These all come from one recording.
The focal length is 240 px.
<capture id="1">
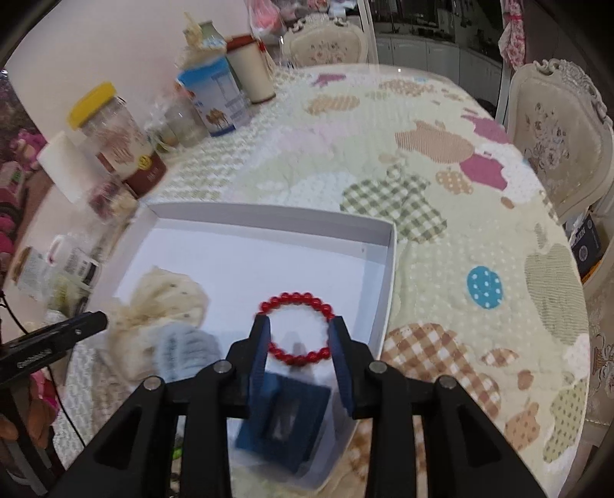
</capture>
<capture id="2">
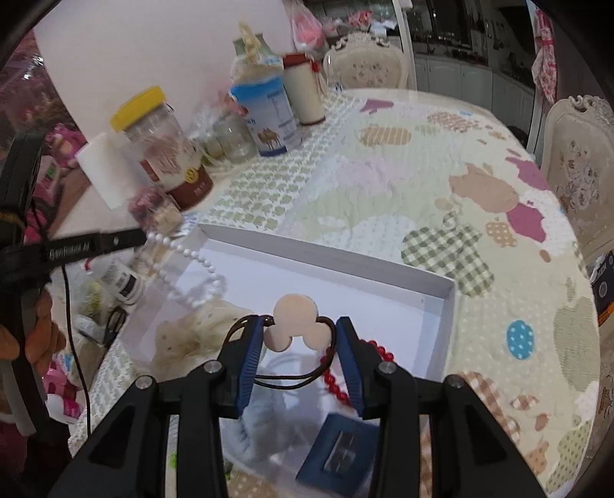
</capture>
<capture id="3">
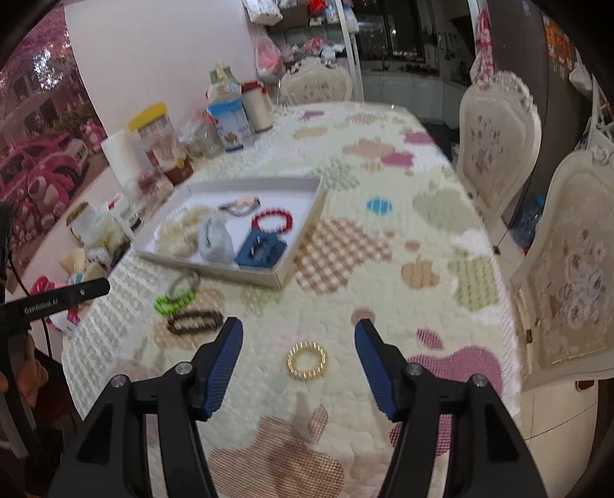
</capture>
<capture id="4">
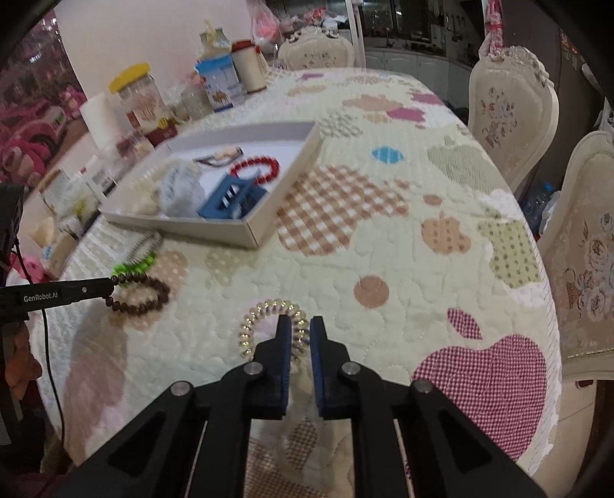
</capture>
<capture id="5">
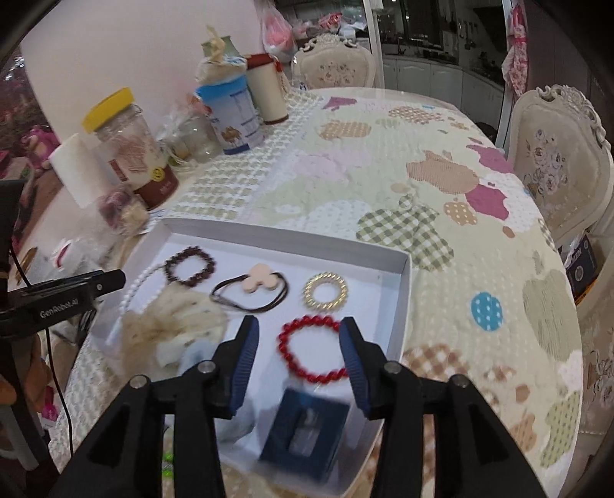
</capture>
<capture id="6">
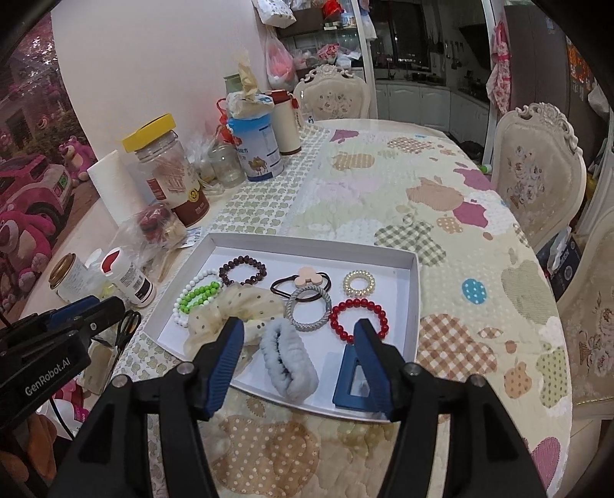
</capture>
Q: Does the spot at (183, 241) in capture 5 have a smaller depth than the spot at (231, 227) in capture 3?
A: Yes
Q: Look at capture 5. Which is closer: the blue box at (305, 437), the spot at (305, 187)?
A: The blue box at (305, 437)
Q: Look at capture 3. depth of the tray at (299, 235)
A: Approximately 30.1 centimeters
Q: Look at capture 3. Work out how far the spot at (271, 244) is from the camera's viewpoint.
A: Approximately 29.6 centimeters
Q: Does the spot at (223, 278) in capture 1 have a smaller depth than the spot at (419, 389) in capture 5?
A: No
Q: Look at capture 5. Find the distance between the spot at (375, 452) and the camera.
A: Approximately 12.9 centimeters
